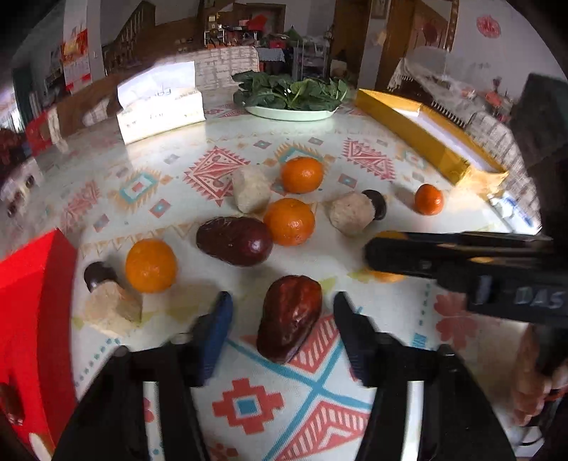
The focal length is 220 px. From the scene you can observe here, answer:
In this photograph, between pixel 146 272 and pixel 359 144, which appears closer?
pixel 146 272

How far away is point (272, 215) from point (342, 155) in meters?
0.159

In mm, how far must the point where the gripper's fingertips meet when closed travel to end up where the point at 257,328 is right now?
25

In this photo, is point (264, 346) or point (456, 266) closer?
point (456, 266)

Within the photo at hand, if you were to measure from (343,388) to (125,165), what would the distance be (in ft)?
1.078

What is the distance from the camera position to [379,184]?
217mm

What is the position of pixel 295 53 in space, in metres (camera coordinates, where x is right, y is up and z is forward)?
(0.204, 3.133, 2.672)

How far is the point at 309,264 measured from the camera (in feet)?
0.492

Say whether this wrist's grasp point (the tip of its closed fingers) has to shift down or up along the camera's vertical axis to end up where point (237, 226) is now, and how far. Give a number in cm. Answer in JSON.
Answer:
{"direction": "up", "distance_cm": 4.3}

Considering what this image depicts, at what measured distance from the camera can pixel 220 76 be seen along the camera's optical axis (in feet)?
2.042

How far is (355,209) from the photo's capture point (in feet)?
0.490

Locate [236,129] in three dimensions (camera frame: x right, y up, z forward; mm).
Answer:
(-68, 159, 282)

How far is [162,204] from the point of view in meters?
0.179

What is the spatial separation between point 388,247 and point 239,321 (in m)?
0.095

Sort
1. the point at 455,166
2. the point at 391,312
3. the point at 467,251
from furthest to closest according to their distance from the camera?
1. the point at 455,166
2. the point at 391,312
3. the point at 467,251

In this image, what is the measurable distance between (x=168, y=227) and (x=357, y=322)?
15.6 centimetres

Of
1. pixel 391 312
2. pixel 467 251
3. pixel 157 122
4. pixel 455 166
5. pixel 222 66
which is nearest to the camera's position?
pixel 467 251

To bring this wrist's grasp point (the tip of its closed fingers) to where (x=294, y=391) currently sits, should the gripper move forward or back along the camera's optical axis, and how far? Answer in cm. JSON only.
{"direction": "back", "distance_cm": 3.3}

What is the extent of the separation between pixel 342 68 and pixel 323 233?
3732 millimetres

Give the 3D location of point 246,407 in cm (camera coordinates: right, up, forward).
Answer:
(-2.0, -9.0, 9.0)

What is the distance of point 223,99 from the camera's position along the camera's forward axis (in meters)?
0.391

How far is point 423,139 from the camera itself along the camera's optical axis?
267 mm

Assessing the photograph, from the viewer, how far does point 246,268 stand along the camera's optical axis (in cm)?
14.4

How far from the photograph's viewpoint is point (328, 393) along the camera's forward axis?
3.82 inches

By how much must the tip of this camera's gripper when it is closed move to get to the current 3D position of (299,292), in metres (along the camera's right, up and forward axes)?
(0.008, 0.008, -0.025)

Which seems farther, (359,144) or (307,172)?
(359,144)

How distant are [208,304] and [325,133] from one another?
27.4 centimetres
